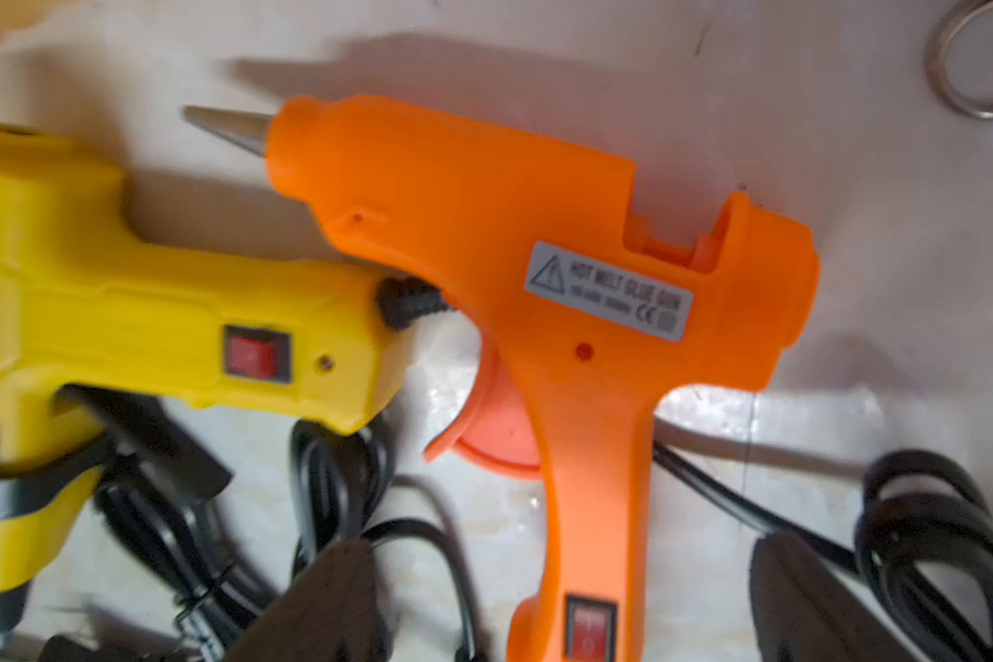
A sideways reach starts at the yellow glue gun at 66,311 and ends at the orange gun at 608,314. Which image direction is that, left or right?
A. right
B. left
A.
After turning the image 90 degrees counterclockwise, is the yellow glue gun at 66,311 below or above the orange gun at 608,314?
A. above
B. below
B.
